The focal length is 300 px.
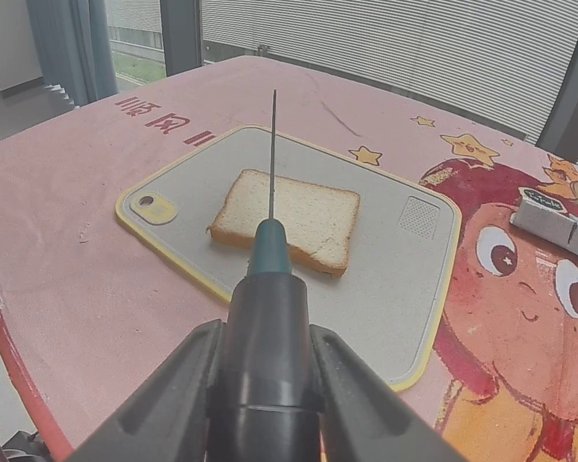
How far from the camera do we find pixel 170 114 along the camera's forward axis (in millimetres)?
362

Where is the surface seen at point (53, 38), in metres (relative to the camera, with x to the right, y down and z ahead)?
(-1.667, -1.293, 1.453)

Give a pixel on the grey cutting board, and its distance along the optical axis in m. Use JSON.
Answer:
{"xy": [385, 298], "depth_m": 0.196}

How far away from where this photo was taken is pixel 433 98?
811mm

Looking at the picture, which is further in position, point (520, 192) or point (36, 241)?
point (520, 192)

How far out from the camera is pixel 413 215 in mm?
255

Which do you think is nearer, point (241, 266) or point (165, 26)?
point (241, 266)

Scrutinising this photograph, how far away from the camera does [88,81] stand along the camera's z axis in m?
1.46

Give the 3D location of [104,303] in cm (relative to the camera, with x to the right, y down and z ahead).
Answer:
(-11.7, 5.1, 17.5)

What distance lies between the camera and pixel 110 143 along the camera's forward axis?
302mm

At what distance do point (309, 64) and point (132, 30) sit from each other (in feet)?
4.32

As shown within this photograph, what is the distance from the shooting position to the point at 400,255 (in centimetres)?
22.3

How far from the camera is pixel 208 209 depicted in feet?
0.79

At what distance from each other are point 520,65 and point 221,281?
35.96 inches

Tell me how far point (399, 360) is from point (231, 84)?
451 mm

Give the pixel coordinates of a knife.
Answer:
(271, 248)

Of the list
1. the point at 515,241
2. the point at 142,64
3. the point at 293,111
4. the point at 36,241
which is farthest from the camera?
the point at 142,64

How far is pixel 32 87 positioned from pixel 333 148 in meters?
3.52

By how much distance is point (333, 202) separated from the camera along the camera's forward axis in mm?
238
